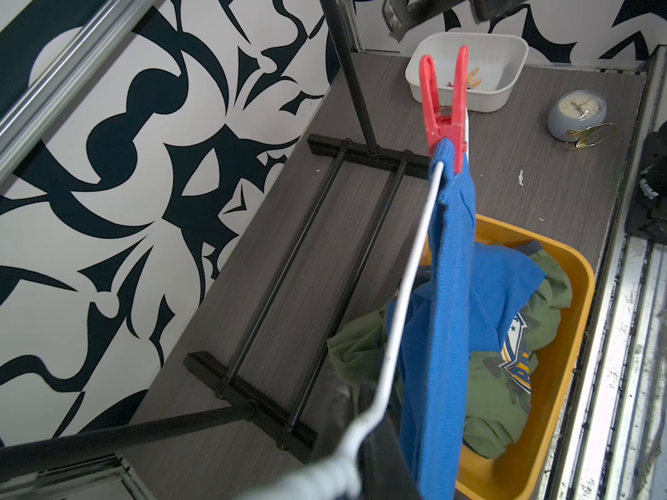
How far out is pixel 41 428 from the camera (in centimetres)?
52.3

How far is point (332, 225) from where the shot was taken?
25.11 inches

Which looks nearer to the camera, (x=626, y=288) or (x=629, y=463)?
(x=629, y=463)

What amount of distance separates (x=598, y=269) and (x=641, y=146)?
0.24m

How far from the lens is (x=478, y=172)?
0.56 meters

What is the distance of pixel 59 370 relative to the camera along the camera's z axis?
51.6 centimetres

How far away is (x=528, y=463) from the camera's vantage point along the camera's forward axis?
0.34 m

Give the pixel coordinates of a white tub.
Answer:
(502, 86)

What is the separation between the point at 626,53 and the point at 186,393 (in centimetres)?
116.4

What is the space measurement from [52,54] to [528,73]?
2.821ft

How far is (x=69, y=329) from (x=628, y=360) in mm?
881

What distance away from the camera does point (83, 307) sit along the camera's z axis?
0.51m

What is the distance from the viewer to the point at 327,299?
0.58 m

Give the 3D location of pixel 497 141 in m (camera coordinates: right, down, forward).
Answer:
(0.353, -0.217, 0.570)

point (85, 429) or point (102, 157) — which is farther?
point (85, 429)

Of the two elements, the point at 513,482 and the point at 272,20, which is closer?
the point at 513,482

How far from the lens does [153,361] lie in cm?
65.0

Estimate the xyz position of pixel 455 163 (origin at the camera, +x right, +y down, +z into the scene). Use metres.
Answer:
(0.060, -0.039, 0.132)
